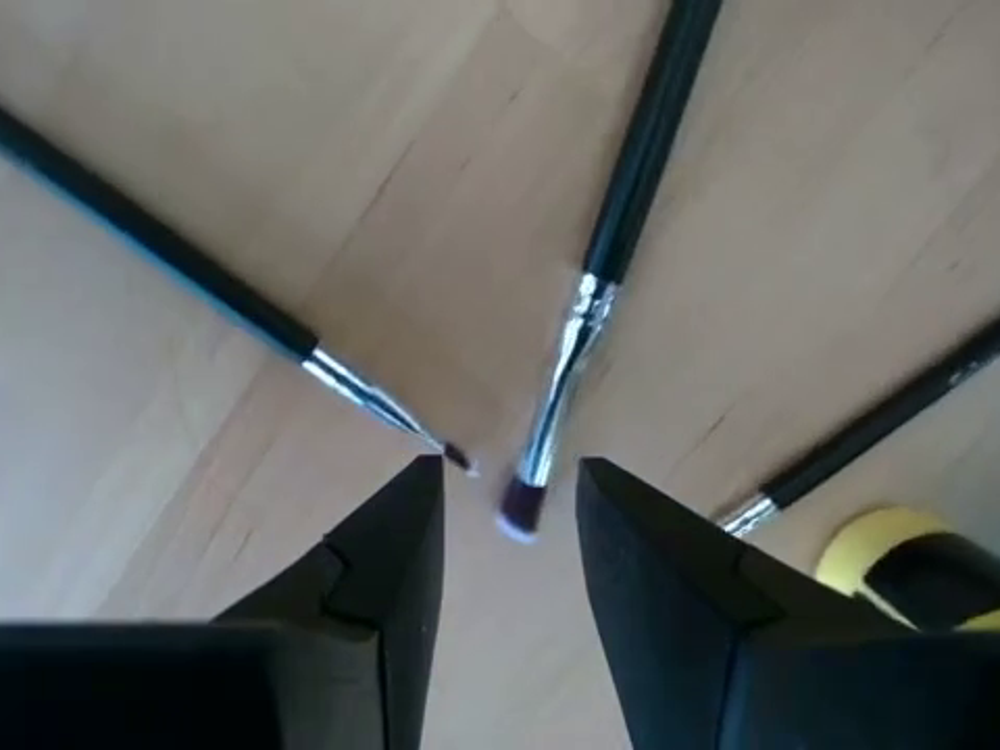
Horizontally, the brush seen at column 682, row 32 falls on this side of the gripper in the photo: right
The thin dark-handled paintbrush seen at column 969, row 357, when compared with the brush seen at column 682, row 32 in the photo, sits on the right.
Toward the thin dark-handled paintbrush seen at column 969, row 357, the brush seen at column 682, row 32 must move in the image in this vertical direction: down.
